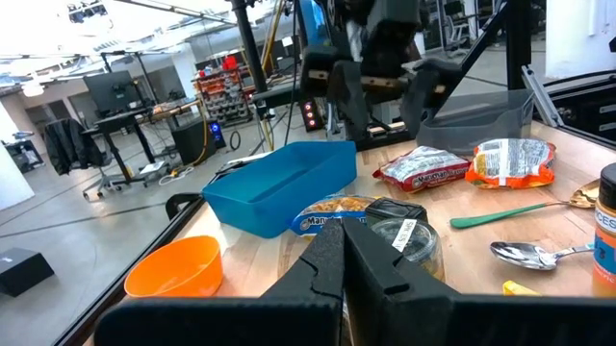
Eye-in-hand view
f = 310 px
fingertips to the jar at column 418, row 244, full move in tool frame pls
Use millimeters. Number only. Use signs: + is left and down and forward.
-60, 57, 81
Ignoring left-right and up-down, how far ahead of the fingers along the gripper's axis is the orange bowl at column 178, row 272 in millimeters? Number only.
267
In tool terms, how much left/right and up/down until the tool tip points at the orange bowl in millimeters? Number only. Count left and down as positive.
197, 222
Is it a move to the right to line the TCP up with the packet at column 512, row 164? True or false?
true
How far are the pincers' tips from the blue bin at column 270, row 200 in millimeters? Number only.
361
Along the direction of approach, how far does the packet at column 512, row 164 lie ahead of the tips in millimeters? Number only.
314
